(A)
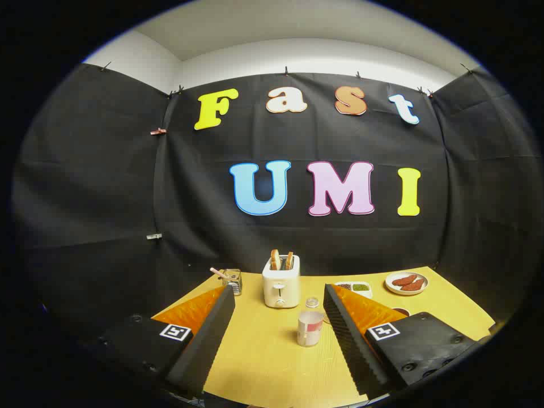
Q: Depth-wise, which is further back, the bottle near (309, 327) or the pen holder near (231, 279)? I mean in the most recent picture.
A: The pen holder is more distant.
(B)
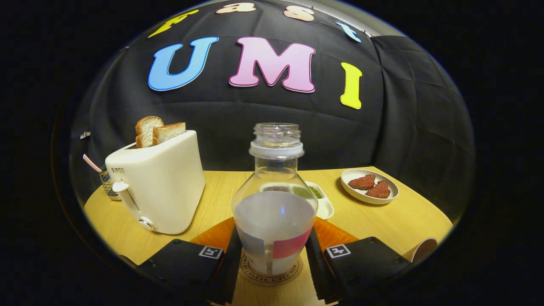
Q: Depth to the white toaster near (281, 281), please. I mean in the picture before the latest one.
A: Its depth is about 52.7 cm.
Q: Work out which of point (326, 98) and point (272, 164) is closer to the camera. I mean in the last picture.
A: Point (272, 164), I think.
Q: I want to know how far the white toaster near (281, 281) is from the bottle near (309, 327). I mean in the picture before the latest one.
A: Roughly 22.5 cm in a straight line.
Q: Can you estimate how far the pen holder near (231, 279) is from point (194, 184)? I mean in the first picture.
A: It's about 59.6 cm.
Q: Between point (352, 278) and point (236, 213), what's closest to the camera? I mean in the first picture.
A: That's point (352, 278).
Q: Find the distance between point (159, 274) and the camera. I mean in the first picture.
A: I'd say 87.7 cm.
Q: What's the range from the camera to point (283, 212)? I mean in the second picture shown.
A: It's roughly 7.7 cm from the lens.
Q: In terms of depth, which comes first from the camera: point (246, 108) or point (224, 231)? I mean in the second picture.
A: Point (224, 231).
